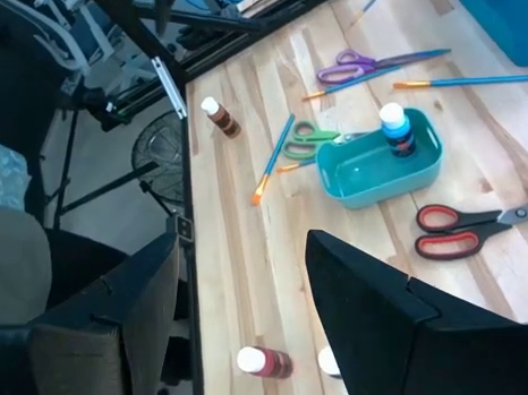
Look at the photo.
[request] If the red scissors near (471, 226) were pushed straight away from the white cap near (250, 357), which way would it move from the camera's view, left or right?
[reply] right
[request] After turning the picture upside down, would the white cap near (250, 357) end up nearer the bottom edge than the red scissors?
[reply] no
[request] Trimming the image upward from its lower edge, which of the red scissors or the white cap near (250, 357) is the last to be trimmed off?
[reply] the red scissors
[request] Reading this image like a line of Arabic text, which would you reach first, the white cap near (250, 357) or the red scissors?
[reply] the red scissors
